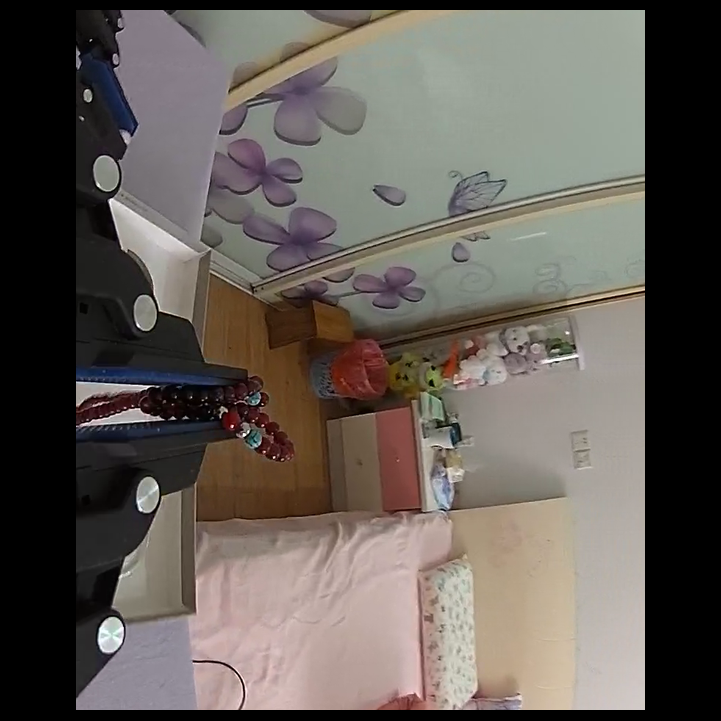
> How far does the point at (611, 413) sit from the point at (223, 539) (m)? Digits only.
1.76
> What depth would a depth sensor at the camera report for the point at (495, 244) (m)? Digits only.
1.56
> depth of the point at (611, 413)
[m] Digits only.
1.85
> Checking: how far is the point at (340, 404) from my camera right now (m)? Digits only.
2.18
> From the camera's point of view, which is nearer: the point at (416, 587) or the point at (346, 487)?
point at (416, 587)
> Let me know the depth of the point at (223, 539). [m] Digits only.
0.82
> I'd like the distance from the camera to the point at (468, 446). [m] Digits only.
2.09
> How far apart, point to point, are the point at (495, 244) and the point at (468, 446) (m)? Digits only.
0.99
